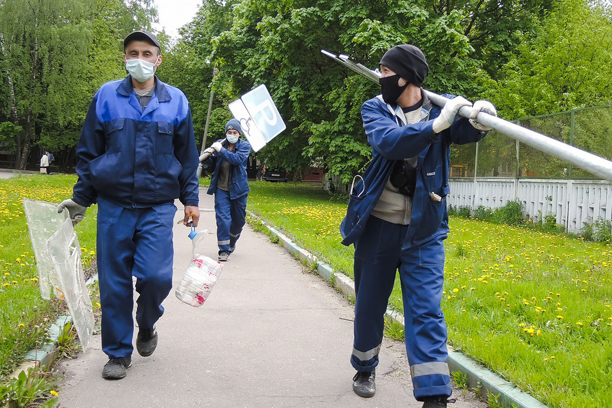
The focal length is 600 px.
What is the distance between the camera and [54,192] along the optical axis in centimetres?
1900

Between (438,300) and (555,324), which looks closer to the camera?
(438,300)

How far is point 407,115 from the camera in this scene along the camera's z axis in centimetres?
356

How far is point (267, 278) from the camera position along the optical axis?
791 centimetres

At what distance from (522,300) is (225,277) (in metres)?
3.80

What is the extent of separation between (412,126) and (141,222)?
2.00 m

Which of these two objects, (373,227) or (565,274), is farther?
(565,274)

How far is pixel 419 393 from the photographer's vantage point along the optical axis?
126 inches

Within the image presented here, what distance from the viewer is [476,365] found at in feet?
13.6

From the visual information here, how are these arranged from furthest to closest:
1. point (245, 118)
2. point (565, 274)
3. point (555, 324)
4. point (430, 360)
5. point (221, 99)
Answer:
1. point (221, 99)
2. point (245, 118)
3. point (565, 274)
4. point (555, 324)
5. point (430, 360)

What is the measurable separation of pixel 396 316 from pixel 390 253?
83.6 inches

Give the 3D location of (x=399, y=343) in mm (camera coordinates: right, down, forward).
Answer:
(799, 1197, 5144)

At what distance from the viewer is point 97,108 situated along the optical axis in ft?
13.4

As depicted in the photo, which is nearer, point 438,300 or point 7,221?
point 438,300

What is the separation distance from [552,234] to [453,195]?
660 cm

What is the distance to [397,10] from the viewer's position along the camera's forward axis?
18.8 meters

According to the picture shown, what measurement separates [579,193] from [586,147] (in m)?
0.92

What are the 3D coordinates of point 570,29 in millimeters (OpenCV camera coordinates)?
(7758, -5125, 17630)

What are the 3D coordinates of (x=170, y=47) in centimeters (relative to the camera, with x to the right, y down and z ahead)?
(-1101, -1270, 4951)

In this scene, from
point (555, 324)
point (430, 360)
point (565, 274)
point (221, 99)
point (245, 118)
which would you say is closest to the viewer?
point (430, 360)

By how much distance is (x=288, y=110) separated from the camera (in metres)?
23.9

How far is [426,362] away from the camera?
3.21 meters

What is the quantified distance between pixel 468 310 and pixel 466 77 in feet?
53.3
